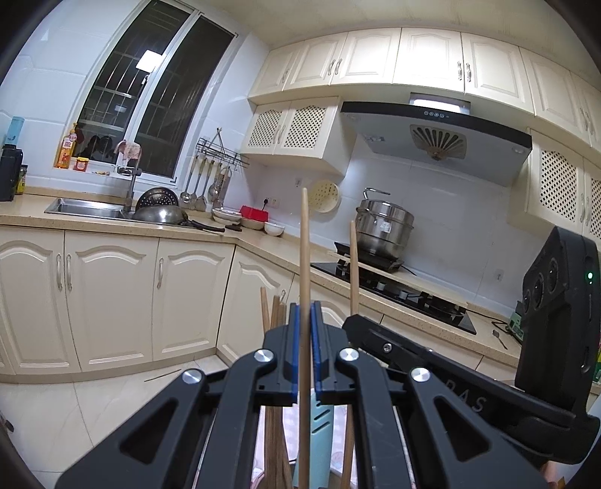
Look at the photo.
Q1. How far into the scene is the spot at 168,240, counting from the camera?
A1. 875 millimetres

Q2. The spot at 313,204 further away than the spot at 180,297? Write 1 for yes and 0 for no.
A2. 1

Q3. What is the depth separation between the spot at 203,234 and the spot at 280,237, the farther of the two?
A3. 700 millimetres

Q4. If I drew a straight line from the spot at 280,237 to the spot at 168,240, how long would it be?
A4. 932 millimetres

